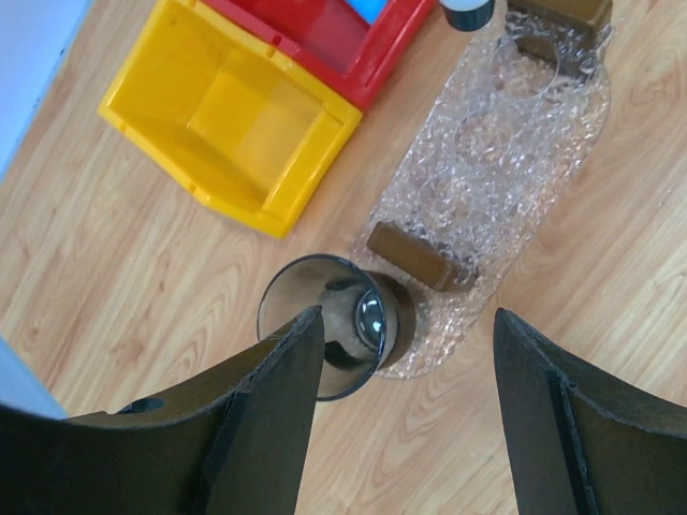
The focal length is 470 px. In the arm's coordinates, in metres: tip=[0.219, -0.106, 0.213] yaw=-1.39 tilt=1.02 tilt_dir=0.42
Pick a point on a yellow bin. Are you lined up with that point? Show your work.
Yellow bin: pixel (221, 107)
Where the gripper would land if it went straight down: (506, 308)
Gap right in the picture: about -0.258 m
Gap up in the picture: about 0.183 m
Picture right, in the arm's axes = (cos(yaw), sin(yaw)) = (cos(-1.39), sin(-1.39)) = (0.180, -0.984)
Picture up, in the arm's axes = (-sin(yaw), cos(yaw)) = (0.984, 0.180)
Move = gap right * picture right + gap up * picture up = -0.258 * (0.180, -0.984) + 0.183 * (0.984, 0.180) = (0.134, 0.287) m
Target = tip + move = (0.219, -0.106) + (0.134, 0.287) = (0.353, 0.181) m
Distance to move = sqrt(0.134^2 + 0.287^2) = 0.317 m
Lined up (within 0.02 m)? 0.317 >= 0.02, so no
